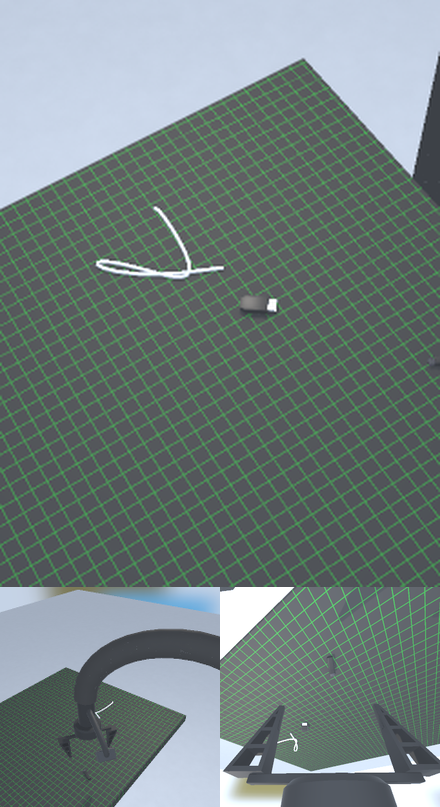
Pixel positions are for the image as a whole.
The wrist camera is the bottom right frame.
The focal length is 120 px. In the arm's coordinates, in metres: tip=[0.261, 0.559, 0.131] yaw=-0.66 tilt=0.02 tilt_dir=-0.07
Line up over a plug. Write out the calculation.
Plug: pixel (331, 665)
Going straight down, the gripper lands at: (323, 661)
Error right in the picture ~ 0.014 m
Error up in the picture ~ -0.005 m
Picture right, in the arm's axes = (cos(yaw), sin(yaw)) = (cos(-0.66), sin(-0.66)) = (0.790, -0.613)
Picture up, in the arm's axes = (-sin(yaw), cos(yaw)) = (0.613, 0.790)
Move = error right * picture right + error up * picture up = 0.014 * (0.790, -0.613) + (-0.005) * (0.613, 0.790) = (0.008, -0.013) m
Target = tip + move = (0.261, 0.559) + (0.008, -0.013) = (0.269, 0.546) m
Distance to move = sqrt(0.008**2 + (-0.013)**2) = 0.015 m
Already lined up (within 0.02 m)? 0.015 < 0.02, so yes
